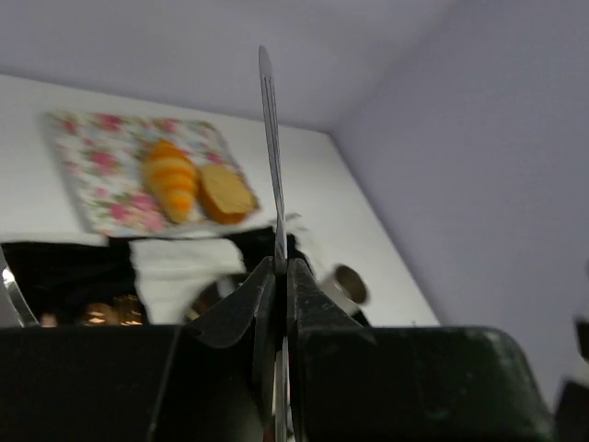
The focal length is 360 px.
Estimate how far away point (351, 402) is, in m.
0.030
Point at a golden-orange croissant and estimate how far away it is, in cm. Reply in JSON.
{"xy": [170, 175], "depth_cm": 52.8}
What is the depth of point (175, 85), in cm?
64.3
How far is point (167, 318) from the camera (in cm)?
43.8
